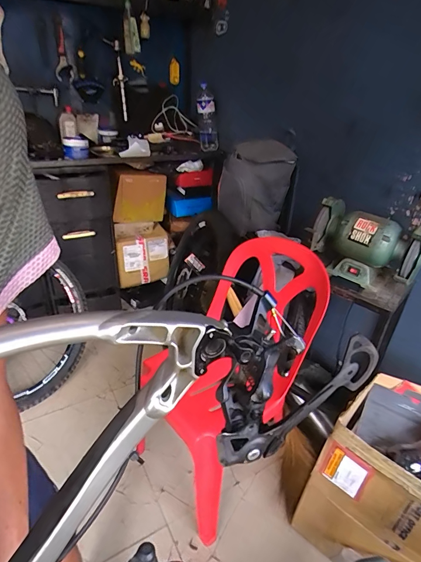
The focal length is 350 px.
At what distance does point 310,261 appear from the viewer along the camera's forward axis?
1.01 meters

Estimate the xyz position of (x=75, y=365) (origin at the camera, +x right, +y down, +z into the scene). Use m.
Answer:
(-0.590, 0.367, 1.571)

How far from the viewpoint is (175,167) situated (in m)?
1.74

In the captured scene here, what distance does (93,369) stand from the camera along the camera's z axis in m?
1.61

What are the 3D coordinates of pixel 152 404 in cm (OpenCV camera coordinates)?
(-4.1, 8.9, 25.7)

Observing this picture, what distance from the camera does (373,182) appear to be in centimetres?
114.4

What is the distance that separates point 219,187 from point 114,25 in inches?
34.54

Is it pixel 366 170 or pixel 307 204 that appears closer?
pixel 366 170

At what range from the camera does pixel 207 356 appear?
259mm

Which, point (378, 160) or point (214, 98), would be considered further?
point (214, 98)

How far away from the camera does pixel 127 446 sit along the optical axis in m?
0.27

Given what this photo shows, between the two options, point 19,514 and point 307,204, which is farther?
point 307,204

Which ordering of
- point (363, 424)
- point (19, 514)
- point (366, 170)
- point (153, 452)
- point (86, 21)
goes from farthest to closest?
point (86, 21) > point (153, 452) > point (366, 170) > point (363, 424) > point (19, 514)

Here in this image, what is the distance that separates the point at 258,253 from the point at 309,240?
0.17 metres

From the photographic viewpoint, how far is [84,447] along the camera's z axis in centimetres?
136.9

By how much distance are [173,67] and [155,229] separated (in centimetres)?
83.4

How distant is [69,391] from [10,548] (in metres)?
1.28

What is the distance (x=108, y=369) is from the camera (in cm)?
162.5

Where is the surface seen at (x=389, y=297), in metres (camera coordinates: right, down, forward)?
(0.495, 0.044, 0.960)

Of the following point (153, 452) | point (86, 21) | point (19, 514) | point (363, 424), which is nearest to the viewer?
point (19, 514)

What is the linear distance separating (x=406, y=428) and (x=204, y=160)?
1442 millimetres

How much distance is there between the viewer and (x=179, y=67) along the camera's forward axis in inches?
70.33

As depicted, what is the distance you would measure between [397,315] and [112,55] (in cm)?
163.6
